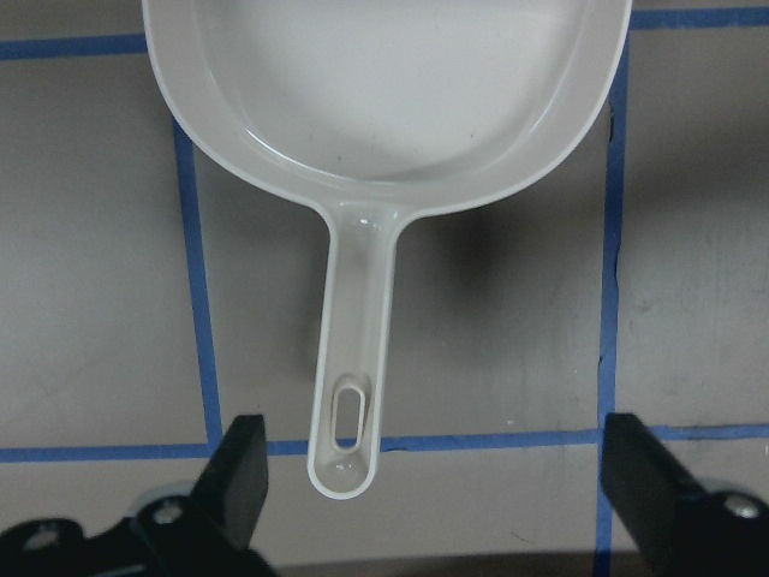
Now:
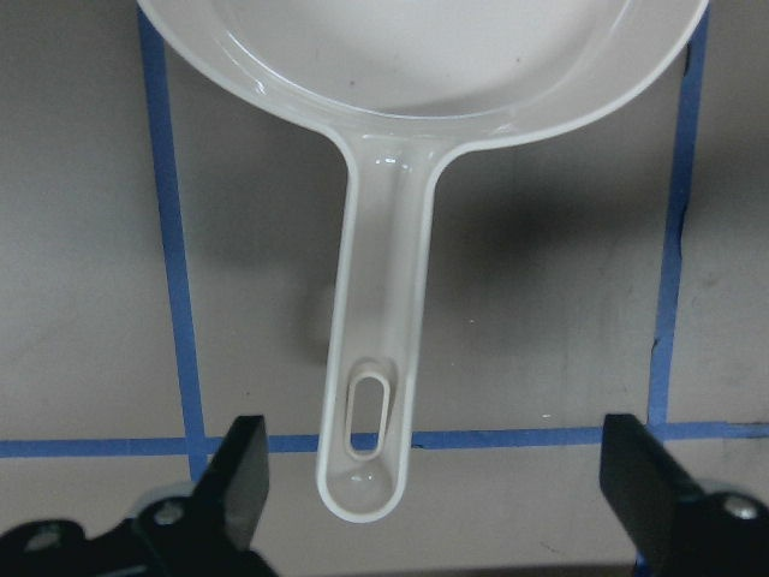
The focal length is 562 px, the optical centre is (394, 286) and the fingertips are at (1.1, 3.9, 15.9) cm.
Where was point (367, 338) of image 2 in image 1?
[348, 358]
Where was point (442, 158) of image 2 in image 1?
[403, 219]
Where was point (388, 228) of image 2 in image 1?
[363, 274]
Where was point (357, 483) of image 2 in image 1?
[340, 471]
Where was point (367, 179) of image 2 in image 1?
[344, 237]
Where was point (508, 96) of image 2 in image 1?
[464, 165]
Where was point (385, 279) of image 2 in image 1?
[360, 313]
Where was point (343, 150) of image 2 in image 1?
[325, 216]
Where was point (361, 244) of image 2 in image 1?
[340, 286]
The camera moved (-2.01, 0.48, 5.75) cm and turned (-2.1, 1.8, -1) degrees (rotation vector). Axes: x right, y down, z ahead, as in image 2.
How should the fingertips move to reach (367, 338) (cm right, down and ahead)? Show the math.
In image 1: (348, 358)
Lens distortion: small
Corrected for the turn = (348, 358) rotated by (2.1, -1.8, 1) degrees = (329, 336)
Disparity in x = 329 - 367 = -38 px
Pixels from centre = 329 - 394 = -65 px
Depth = (focal length * move right - pixels from centre * move ahead) / disparity = (562 * (-2.01) - (-65) * 5.75) / (-38) = (-1129.62 - (-373.75)) / (-38) = -755.87 / (-38) = 19.9 cm
Right of the camera = (x - centre x) * depth / focal length = (367 - 394) * 19.9 / 562 = -1.0 cm
Down from the camera = (y - centre y) * depth / focal length = (338 - 286) * 19.9 / 562 = 1.8 cm
From the fingertips = (right, down, depth) - fingertips = (-1.0, 1.8, 19.9) - (1.1, 3.9, 15.9) = (-2.1, -2.1, 4.0) cm
Would closing now pinch that exact spot? no
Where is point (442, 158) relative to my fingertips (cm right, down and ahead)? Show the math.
In image 1: (403, 219)
Lens distortion: small
Corrected for the turn = (403, 219) rotated by (2.1, -1.8, 1) degrees = (387, 198)
Disparity in x = 387 - 442 = -55 px
Pixels from centre = 387 - 394 = -7 px
Depth = (focal length * move right - pixels from centre * move ahead) / disparity = (562 * (-2.01) - (-7) * 5.75) / (-55) = (-1129.62 - (-40.25)) / (-55) = -1089.37 / (-55) = 19.8 cm
Right of the camera = (x - centre x) * depth / focal length = (442 - 394) * 19.8 / 562 = 1.7 cm
Down from the camera = (y - centre y) * depth / focal length = (158 - 286) * 19.8 / 562 = -4.5 cm
From the fingertips = (right, down, depth) - fingertips = (1.7, -4.5, 19.8) - (1.1, 3.9, 15.9) = (0.6, -8.4, 3.9) cm
Would closing now pinch that exact spot? no
